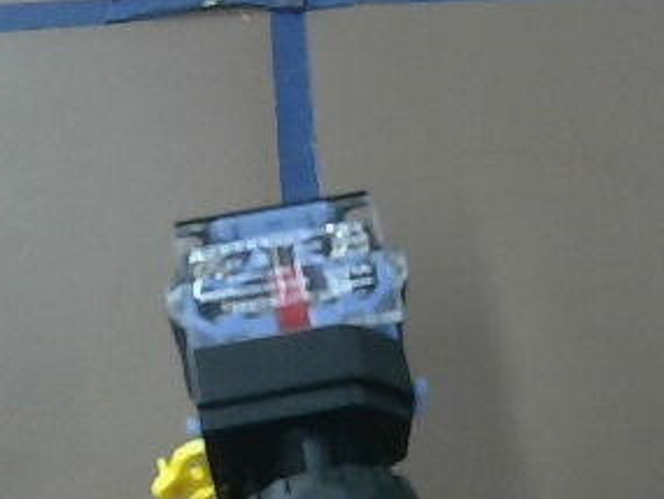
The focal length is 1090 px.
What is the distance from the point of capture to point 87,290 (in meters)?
0.261

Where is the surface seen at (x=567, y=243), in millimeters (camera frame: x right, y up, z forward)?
(57, 1, 271)

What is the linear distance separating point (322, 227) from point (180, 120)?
128 millimetres

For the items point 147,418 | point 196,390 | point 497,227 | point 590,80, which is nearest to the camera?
point 196,390

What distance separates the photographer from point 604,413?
0.248 m

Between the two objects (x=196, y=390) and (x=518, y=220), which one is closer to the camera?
(x=196, y=390)

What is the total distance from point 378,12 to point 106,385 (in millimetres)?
129

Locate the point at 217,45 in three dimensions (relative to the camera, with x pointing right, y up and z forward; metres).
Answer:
(-0.031, 0.055, 0.299)

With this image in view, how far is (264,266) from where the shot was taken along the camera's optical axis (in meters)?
0.165

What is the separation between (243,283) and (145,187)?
0.120 m

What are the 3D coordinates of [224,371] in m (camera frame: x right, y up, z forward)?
(-0.015, -0.017, 0.153)

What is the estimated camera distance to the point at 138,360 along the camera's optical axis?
252 millimetres

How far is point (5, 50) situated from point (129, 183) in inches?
2.23

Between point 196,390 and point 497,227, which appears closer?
point 196,390

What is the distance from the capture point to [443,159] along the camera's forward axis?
28.2 centimetres

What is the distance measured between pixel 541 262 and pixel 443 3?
0.275 feet

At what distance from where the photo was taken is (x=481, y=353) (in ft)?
0.837

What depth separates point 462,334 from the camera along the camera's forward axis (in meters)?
0.257

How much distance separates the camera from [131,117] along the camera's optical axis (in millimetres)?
287

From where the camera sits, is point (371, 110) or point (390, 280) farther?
point (371, 110)

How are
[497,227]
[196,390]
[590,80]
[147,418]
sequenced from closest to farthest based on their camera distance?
[196,390]
[147,418]
[497,227]
[590,80]

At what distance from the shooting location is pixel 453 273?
0.266 m

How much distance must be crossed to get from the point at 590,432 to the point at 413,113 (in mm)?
96
